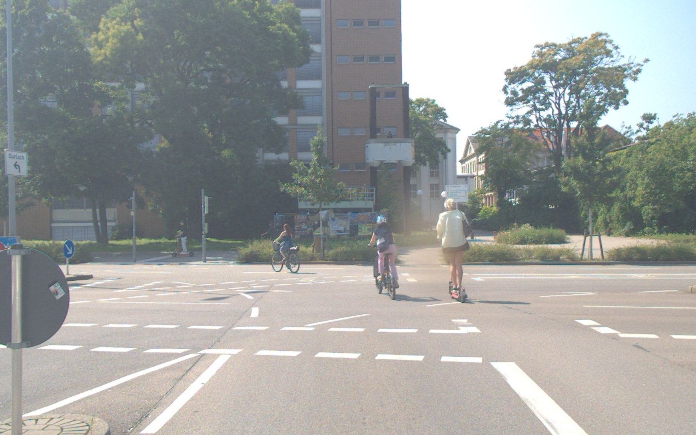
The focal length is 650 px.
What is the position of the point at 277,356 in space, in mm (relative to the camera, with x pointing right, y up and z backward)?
(-765, -1446, -7035)

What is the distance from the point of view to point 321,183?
29743mm

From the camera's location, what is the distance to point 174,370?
6455 mm

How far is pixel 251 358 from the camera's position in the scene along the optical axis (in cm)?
699

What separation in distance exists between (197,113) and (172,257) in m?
10.2

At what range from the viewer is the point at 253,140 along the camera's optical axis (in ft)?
143

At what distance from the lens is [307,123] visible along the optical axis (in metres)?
68.3

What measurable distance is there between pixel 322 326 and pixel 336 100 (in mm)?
60504

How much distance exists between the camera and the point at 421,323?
930 cm

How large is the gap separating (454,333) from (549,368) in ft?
6.87

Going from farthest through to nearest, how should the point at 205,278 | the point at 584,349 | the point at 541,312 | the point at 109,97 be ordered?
the point at 109,97
the point at 205,278
the point at 541,312
the point at 584,349

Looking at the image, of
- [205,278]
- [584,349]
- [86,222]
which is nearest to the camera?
[584,349]

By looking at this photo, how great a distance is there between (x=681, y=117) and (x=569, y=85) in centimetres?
2498

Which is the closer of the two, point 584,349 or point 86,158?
point 584,349

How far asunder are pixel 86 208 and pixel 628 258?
4531cm

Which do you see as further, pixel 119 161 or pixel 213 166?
pixel 213 166

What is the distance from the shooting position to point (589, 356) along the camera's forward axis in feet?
22.4

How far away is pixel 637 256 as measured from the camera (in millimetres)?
27160

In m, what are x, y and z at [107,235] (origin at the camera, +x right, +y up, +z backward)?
(-16.97, -1.22, -45.78)

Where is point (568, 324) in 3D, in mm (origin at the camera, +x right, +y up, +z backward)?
(3069, -1425, -8941)

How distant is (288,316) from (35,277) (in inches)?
503

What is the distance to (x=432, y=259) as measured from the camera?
96.3 feet
